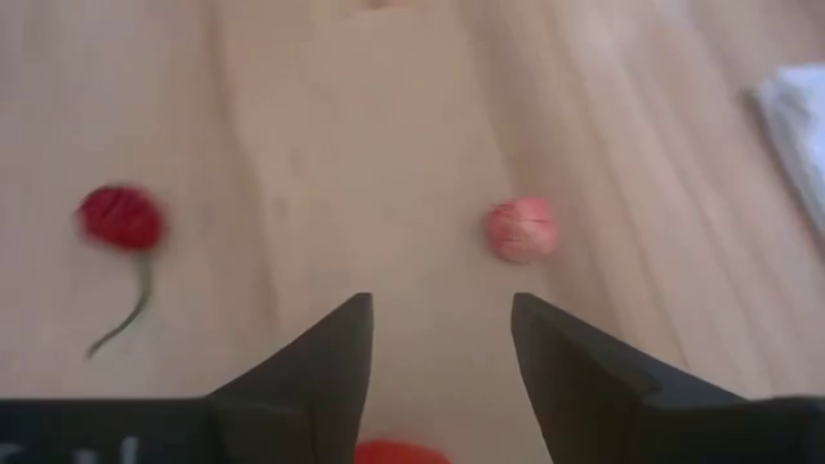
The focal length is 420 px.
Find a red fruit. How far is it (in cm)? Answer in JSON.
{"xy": [119, 213], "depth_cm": 14.4}
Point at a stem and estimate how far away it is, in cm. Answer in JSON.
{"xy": [145, 262], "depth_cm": 15.6}
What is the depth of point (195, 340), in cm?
15.1
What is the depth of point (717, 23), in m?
0.239
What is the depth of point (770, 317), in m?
0.190
